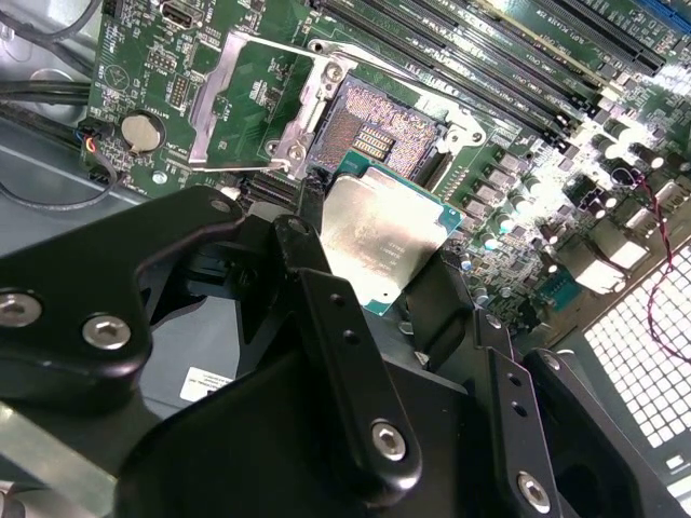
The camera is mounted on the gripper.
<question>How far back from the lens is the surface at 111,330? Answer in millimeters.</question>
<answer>63 mm</answer>
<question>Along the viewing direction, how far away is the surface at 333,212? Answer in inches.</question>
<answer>5.6 in</answer>
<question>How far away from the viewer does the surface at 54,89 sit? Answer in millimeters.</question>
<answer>226 mm</answer>
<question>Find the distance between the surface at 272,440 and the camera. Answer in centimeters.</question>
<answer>6.4 cm</answer>
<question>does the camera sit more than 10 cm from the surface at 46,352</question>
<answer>no</answer>
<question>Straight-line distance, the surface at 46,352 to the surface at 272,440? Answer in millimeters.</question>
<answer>33 mm</answer>
